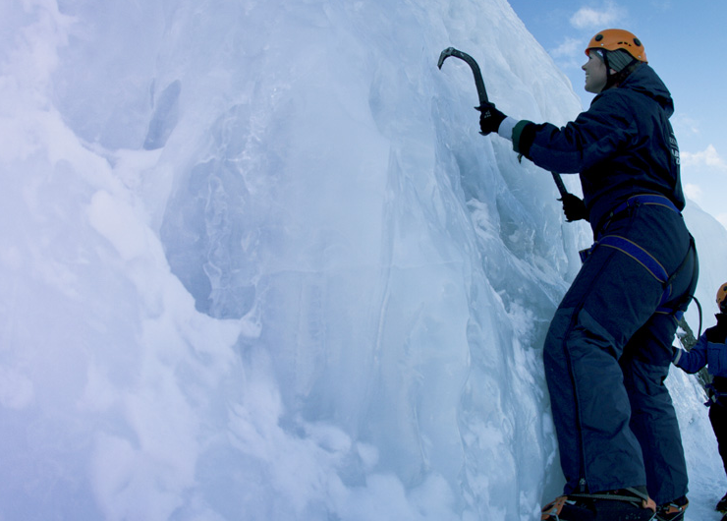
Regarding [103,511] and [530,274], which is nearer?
[103,511]

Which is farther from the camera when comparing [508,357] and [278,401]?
[508,357]

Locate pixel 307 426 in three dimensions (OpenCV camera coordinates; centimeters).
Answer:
(-14, 42, 135)

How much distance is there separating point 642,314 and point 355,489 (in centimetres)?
112

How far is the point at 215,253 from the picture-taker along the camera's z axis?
1.45 metres

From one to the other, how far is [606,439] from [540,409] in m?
0.25

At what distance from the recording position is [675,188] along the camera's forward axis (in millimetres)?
1959

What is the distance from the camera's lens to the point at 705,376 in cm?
521

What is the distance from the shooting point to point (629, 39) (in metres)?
2.12

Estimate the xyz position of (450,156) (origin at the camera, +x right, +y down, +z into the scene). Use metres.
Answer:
(0.35, -0.41, 2.11)

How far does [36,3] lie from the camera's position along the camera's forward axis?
159 cm

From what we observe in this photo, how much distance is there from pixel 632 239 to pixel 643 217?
10 centimetres

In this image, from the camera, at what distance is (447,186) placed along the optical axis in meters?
1.92

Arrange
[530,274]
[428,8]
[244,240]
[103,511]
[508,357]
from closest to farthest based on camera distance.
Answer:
[103,511], [244,240], [508,357], [530,274], [428,8]

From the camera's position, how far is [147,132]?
1549mm

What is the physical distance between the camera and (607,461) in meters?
1.56

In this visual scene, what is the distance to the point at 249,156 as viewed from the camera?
150 centimetres

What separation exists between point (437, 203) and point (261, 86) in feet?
2.16

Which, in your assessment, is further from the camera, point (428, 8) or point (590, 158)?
point (428, 8)

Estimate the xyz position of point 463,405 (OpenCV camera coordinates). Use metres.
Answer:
(0.29, 0.42, 1.53)

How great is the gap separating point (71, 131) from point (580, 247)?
2757 millimetres

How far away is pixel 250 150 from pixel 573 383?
1234mm

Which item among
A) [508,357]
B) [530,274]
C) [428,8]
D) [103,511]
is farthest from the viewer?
[428,8]
